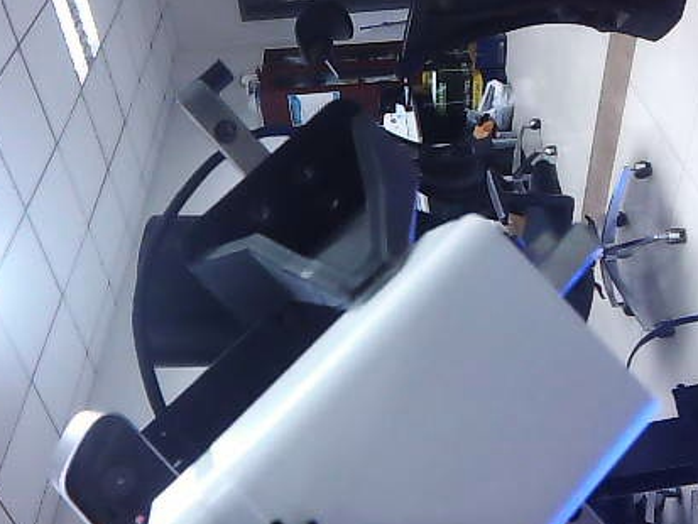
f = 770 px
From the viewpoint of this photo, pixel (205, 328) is 248 millimeters away.
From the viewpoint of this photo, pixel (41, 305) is 3915 millimeters away.
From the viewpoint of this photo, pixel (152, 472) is 210 millimeters away.
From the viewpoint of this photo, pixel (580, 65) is 3498 millimeters away.
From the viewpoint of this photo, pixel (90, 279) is 4533 millimeters away.
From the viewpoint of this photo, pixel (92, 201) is 4601 millimeters away.
